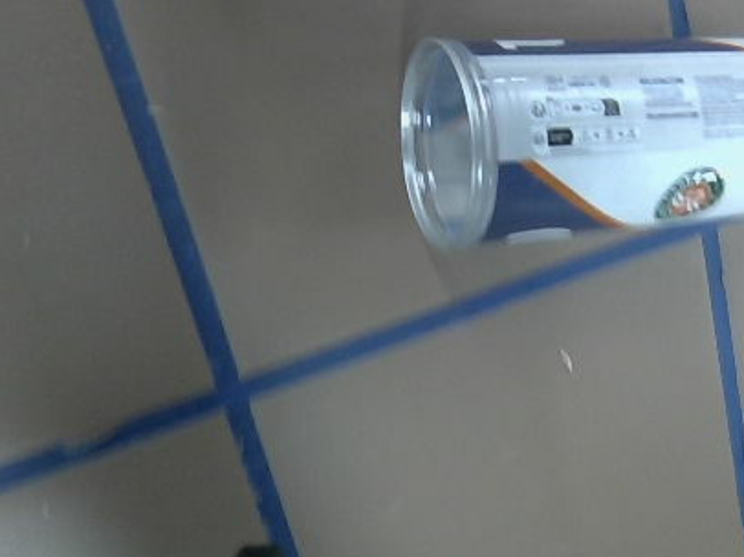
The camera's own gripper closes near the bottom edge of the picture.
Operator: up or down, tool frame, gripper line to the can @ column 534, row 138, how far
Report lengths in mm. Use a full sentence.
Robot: In the wrist camera image, the vertical offset of the can from the gripper's pointing line is 81 mm up.
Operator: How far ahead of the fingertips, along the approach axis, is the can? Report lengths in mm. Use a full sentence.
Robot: Measured along the approach axis, the fingertips are short of the can by 160 mm.
